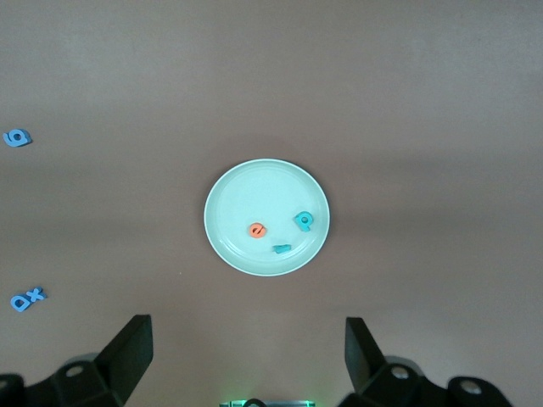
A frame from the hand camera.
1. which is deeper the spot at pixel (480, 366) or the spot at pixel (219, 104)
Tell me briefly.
The spot at pixel (480, 366) lies farther out.
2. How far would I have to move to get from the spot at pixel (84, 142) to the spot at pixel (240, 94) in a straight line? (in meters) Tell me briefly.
0.254 meters or so.
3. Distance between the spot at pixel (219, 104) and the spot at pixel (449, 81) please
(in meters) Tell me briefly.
My estimate is 0.342 meters.
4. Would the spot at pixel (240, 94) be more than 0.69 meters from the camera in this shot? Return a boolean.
false
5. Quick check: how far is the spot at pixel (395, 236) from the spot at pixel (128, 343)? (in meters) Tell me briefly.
Approximately 0.505 meters.
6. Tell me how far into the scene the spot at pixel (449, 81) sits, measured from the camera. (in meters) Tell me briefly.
Estimated at 0.480 meters.
